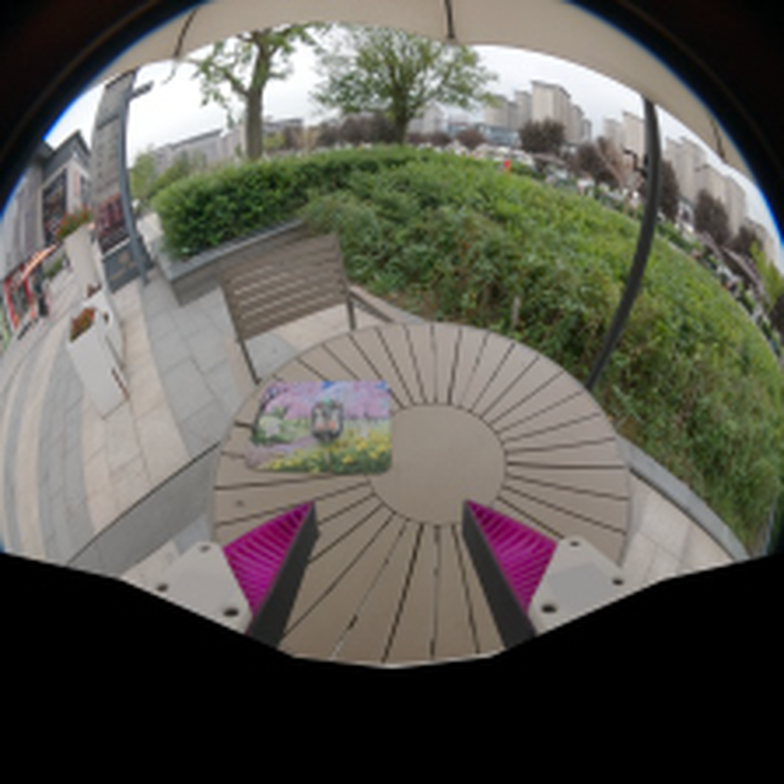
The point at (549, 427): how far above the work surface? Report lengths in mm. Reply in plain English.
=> It's 0 mm up.
